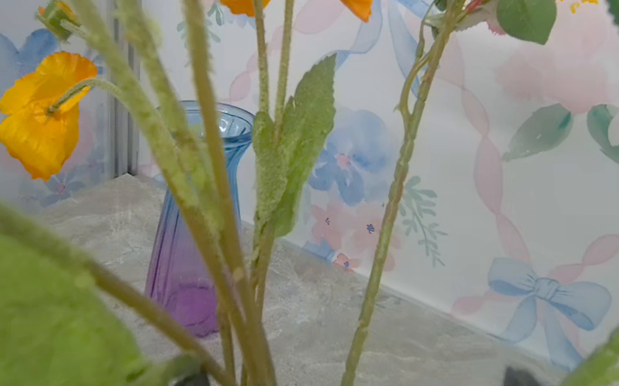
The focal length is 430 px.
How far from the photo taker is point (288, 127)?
160 mm

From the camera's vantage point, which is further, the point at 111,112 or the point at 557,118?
the point at 111,112

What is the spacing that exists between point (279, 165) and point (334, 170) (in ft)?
1.545

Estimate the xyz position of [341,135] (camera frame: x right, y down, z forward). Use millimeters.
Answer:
(46, -78, 604)

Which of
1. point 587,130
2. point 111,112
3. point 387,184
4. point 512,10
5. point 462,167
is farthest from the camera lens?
point 111,112

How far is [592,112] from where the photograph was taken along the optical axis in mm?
449

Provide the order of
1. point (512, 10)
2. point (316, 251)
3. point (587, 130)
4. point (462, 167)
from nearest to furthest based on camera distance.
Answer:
point (512, 10) → point (587, 130) → point (462, 167) → point (316, 251)

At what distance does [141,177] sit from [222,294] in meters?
0.662

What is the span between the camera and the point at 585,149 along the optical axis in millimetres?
465

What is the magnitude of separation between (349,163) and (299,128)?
0.454 metres

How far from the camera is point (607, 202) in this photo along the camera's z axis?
472 millimetres

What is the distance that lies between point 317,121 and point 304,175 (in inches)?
0.79

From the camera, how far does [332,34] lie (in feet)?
1.843

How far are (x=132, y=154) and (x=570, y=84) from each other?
685 mm

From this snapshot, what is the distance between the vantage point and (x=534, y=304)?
549mm

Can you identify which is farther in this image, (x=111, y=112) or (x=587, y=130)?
(x=111, y=112)

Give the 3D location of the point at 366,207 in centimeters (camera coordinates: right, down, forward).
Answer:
(8.3, 1.7, 62.0)

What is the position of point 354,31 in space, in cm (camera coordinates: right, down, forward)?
(5.9, -19.9, 54.7)

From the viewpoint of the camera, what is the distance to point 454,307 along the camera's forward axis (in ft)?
1.978

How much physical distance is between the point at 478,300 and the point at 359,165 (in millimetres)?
239

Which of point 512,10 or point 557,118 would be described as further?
point 557,118

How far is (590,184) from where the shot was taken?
47.4 cm

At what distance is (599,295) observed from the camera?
0.508m
